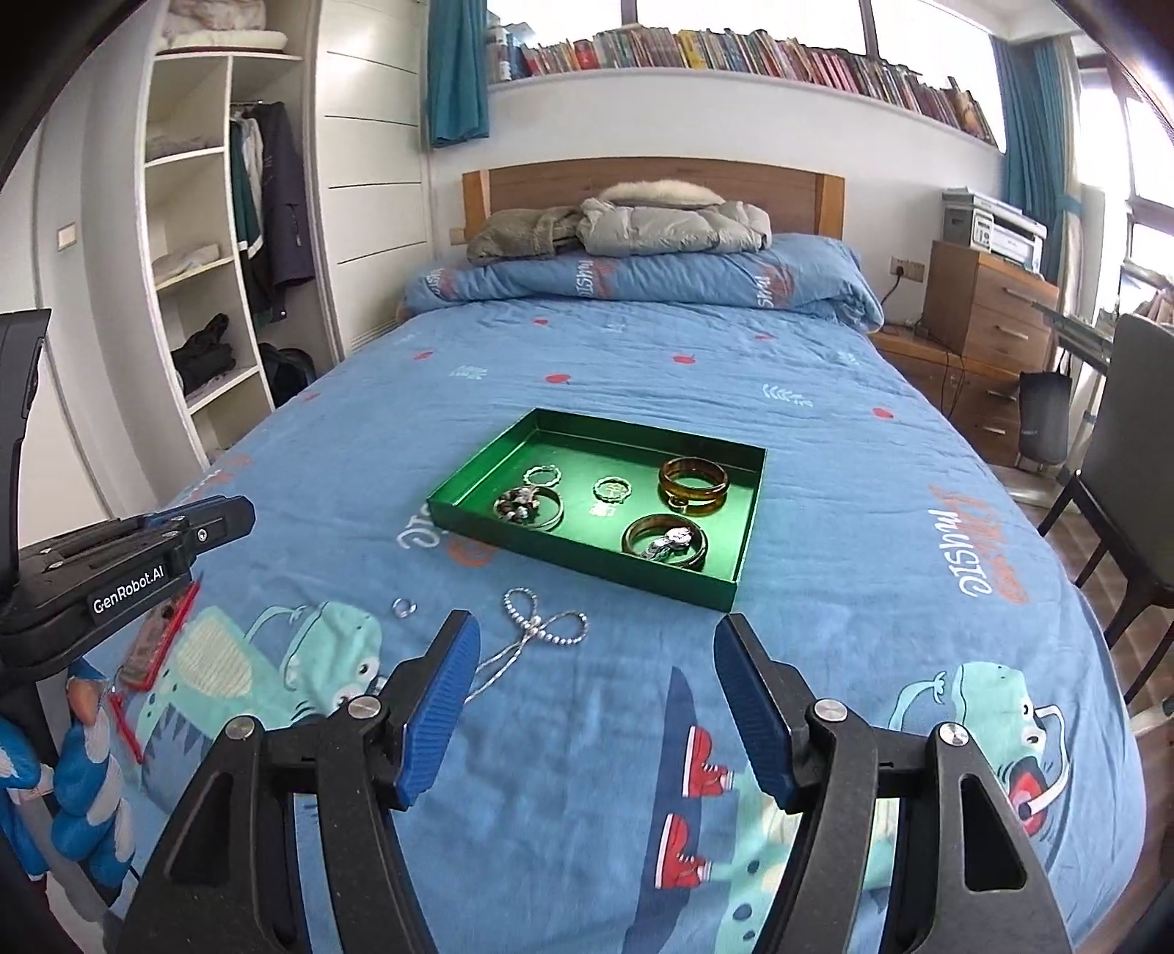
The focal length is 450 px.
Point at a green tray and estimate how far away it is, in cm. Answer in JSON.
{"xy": [588, 448], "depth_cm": 55.6}
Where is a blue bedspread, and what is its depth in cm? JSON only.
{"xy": [596, 809], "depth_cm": 22.8}
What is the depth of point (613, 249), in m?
1.221
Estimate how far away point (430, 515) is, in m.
0.458
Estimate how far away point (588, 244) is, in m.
1.232
